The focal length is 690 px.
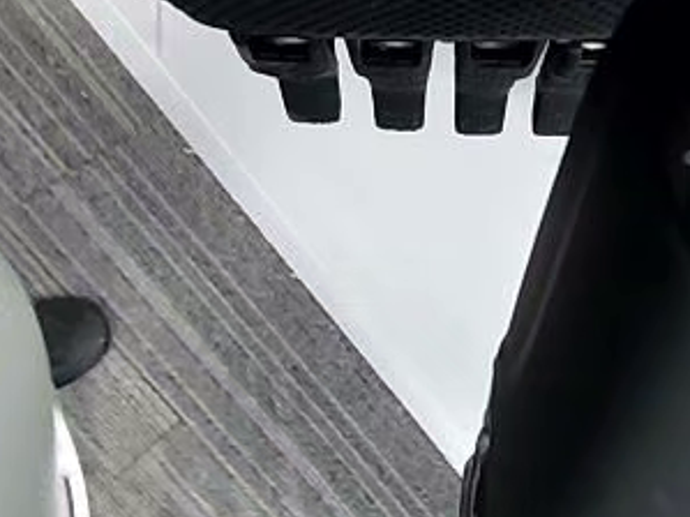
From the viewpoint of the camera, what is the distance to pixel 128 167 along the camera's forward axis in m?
0.612

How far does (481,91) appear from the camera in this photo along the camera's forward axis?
125 mm

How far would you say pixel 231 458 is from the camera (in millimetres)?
609

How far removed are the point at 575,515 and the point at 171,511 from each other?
1.928 feet

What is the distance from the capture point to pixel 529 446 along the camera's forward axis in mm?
61

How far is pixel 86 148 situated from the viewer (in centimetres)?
60.8

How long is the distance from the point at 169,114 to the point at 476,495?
1.908 ft

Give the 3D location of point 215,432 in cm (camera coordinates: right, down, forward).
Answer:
(-10.5, 14.6, 60.8)

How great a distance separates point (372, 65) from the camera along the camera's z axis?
0.117 meters

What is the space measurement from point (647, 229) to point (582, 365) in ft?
0.044

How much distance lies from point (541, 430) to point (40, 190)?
60.3 centimetres

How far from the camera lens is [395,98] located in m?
0.133

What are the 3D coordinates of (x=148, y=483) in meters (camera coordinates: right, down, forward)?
(-0.155, 0.182, 0.594)

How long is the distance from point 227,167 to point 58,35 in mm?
181

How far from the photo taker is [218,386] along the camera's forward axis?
612mm

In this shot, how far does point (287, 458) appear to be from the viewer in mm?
618

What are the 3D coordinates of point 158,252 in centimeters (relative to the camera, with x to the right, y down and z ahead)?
(-15.4, -0.6, 61.2)

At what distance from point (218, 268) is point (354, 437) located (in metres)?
0.193
